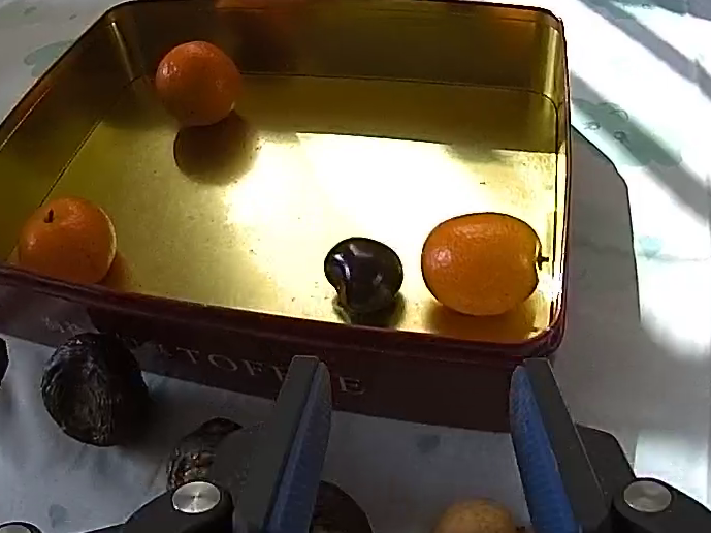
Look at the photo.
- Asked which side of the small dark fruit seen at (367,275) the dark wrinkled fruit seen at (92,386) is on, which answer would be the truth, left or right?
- Left
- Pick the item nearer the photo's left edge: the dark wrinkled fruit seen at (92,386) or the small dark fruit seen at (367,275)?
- The dark wrinkled fruit
